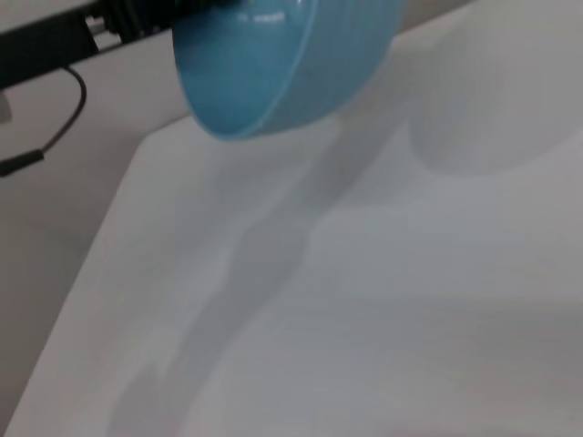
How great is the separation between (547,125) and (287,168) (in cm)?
23.0

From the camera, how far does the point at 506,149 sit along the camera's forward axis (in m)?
0.315

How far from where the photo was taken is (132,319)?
1.850ft

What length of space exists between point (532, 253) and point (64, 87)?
2.197 ft

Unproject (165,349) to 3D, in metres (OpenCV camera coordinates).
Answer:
(-0.116, 0.114, 0.487)

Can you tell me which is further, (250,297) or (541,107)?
(250,297)

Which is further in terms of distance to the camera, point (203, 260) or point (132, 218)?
point (132, 218)

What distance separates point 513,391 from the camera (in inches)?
9.64

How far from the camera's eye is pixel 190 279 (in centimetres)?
51.3

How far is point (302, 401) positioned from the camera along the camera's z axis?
33.5 cm

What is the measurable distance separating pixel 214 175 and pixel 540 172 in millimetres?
368

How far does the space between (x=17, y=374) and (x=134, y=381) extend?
1.036 m

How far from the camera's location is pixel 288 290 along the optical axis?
1.303 feet

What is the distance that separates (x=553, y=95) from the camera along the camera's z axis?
0.311 m

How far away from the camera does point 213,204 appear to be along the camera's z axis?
21.86 inches

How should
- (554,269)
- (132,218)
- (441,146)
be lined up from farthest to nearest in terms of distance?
(132,218)
(441,146)
(554,269)

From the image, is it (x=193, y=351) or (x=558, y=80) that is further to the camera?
(x=193, y=351)

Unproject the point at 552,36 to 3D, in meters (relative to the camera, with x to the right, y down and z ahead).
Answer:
(0.153, -0.110, 0.334)

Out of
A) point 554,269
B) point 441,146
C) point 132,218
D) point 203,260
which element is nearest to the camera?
point 554,269

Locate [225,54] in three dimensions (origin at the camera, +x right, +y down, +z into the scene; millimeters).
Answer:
(-47, -108, 362)

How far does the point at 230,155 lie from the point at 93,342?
254 mm

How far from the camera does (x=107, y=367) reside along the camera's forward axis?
1.814 ft

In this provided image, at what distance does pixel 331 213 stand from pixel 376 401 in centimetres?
15.0
